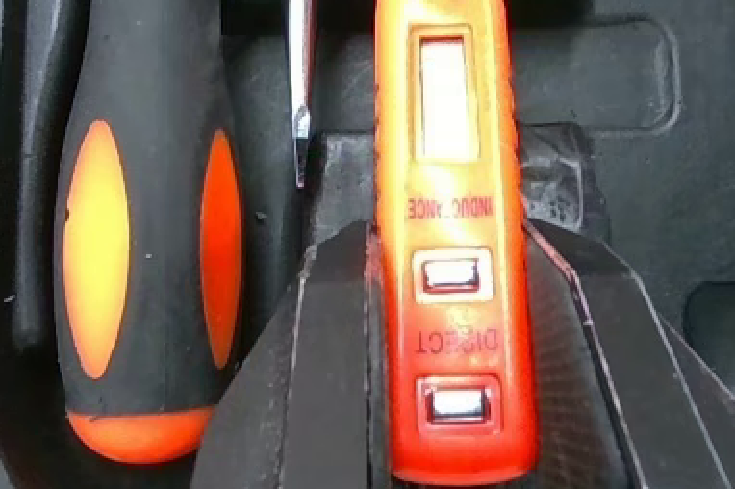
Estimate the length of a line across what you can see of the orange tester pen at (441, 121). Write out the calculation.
Real size ~ 1.8 cm
Endpoints: (376, 125), (514, 117)
Apparent size = sqrt((514 - 376)**2 + (125 - 117)**2) = 138 px
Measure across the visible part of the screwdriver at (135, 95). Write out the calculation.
Real size ~ 2.1 cm
Endpoints: (76, 95), (229, 95)
Apparent size = 229 - 76 = 153 px
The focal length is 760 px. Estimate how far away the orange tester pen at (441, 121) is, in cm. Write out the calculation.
Distance = focal length * real size / apparent size = 760 * 1.8 / 138 = 9.9 cm
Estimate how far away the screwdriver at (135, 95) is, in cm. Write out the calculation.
Distance = focal length * real size / apparent size = 760 * 2.1 / 153 = 10.4 cm
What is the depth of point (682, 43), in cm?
12.9
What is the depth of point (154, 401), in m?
0.097
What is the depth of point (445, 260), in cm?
9.0
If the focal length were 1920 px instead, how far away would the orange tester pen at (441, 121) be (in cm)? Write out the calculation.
Distance = focal length * real size / apparent size = 1920 * 1.8 / 138 = 25.0 cm
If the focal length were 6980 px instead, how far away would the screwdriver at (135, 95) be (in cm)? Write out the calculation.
Distance = focal length * real size / apparent size = 6980 * 2.1 / 153 = 95.8 cm
